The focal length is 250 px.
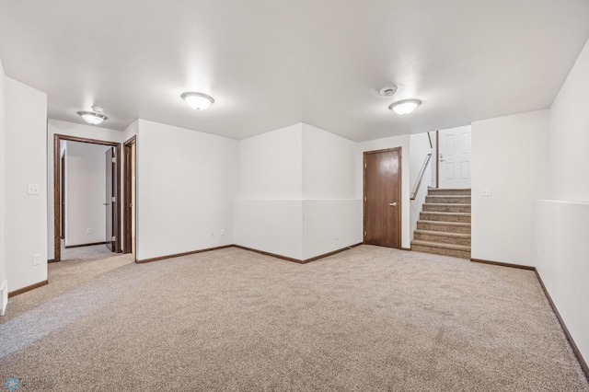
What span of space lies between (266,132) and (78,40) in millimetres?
3126

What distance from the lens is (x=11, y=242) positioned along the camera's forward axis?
2.76m

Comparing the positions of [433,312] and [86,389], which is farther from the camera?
[433,312]

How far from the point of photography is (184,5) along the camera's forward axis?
1670 mm

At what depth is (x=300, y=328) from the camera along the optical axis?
81.5 inches

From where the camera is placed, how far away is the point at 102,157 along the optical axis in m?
5.89

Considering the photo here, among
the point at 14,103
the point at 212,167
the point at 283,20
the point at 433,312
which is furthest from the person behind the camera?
the point at 212,167

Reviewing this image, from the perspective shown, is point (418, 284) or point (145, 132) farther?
point (145, 132)

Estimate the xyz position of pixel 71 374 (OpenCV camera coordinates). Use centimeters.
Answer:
(-133, 107, 152)

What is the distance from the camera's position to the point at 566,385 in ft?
4.79

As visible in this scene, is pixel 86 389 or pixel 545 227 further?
pixel 545 227

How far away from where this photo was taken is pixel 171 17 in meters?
1.79

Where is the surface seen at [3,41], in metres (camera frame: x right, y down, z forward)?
(-2.37, -1.25, 2.07)

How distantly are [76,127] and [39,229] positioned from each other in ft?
7.10

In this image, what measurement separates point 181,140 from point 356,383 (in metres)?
4.51

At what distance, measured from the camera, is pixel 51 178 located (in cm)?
409

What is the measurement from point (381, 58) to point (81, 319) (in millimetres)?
3508

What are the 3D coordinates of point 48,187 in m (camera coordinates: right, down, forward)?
(-3.96, -0.14, 4.10)

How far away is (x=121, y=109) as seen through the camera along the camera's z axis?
367cm

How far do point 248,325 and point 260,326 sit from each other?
0.34ft

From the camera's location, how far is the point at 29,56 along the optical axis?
2.30 meters

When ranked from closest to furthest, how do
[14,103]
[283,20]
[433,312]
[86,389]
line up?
[86,389] < [283,20] < [433,312] < [14,103]

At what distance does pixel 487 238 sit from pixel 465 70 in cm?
282
